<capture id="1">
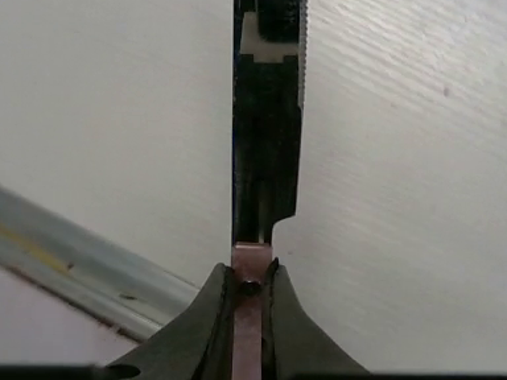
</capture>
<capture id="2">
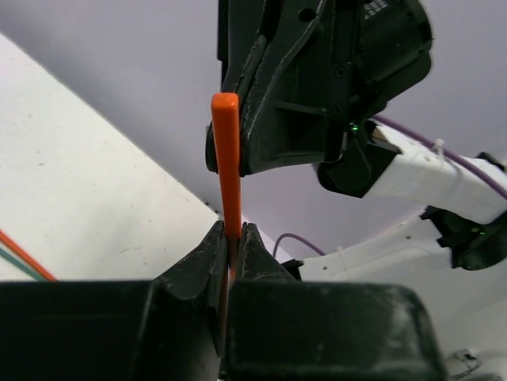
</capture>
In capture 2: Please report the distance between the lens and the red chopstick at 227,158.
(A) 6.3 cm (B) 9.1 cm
(B)
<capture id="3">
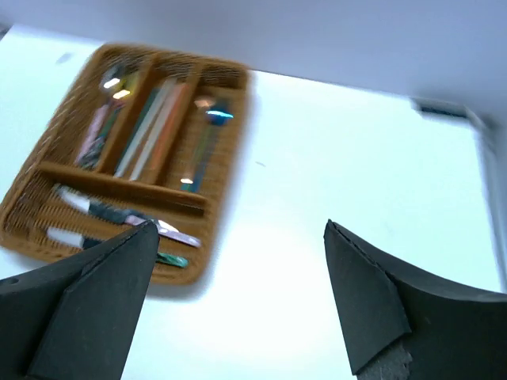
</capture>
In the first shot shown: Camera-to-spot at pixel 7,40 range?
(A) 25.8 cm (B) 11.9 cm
(A)
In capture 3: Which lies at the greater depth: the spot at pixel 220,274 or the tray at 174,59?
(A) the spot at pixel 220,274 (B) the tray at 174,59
(B)
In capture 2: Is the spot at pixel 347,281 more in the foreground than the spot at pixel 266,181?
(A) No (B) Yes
(B)
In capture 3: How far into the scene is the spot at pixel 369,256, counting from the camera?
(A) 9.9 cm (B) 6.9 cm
(A)
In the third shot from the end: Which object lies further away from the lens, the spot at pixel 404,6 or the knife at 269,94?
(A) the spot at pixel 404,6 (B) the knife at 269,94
(A)
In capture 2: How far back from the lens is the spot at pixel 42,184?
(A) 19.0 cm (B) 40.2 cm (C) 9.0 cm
(B)
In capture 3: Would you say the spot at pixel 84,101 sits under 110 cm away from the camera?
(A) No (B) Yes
(B)
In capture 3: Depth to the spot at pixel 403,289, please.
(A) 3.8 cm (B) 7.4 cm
(B)
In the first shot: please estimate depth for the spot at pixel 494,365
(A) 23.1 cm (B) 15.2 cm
(A)
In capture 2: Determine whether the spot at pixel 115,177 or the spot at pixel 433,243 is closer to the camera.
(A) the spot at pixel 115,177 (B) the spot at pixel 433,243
(B)
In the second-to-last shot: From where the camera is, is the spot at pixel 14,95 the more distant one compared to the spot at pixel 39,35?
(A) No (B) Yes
(A)
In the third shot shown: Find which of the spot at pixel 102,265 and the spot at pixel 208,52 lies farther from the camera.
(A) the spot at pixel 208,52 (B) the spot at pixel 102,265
(A)
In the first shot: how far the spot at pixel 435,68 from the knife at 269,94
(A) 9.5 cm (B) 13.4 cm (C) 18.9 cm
(B)
